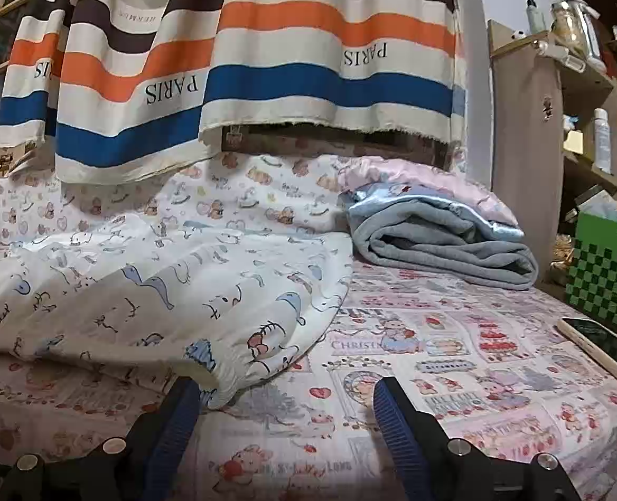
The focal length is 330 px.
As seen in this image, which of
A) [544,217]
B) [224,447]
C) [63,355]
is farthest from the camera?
[544,217]

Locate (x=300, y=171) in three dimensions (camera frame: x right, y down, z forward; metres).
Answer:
(-0.014, -0.147, 0.591)

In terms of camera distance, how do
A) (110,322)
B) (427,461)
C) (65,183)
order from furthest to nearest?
(65,183)
(110,322)
(427,461)

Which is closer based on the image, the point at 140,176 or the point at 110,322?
the point at 110,322

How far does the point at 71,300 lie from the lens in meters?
0.174

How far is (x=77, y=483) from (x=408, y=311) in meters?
0.236

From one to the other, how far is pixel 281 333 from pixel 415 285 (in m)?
0.193

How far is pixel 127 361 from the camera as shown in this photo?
12.9 centimetres

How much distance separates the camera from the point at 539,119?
458 millimetres

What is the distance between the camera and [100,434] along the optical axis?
3.65 inches

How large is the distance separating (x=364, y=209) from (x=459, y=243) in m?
0.143

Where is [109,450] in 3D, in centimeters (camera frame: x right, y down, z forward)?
(-5.1, 4.9, 5.9)

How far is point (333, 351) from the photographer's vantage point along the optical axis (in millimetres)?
184

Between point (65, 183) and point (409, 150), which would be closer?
point (65, 183)

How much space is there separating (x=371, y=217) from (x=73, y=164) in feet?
1.692

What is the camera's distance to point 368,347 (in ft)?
0.627

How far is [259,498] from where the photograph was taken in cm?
8.4

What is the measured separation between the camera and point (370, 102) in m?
0.577

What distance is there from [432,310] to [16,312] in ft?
1.026

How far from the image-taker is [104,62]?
446 mm

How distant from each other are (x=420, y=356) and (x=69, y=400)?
198mm

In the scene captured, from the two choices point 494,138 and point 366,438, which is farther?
point 494,138

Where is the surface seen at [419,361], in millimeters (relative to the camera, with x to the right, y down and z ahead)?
(69, 66, 182)
